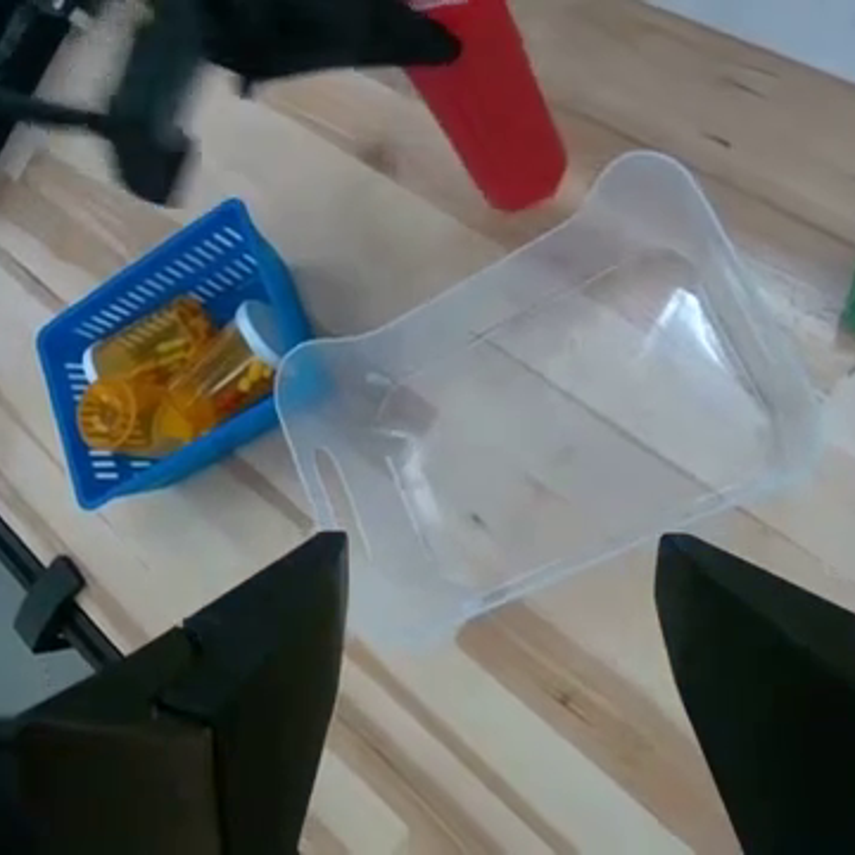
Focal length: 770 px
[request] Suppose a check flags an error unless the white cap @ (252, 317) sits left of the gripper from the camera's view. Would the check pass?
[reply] yes
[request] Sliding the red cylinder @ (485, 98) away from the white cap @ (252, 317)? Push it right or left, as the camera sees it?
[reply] right
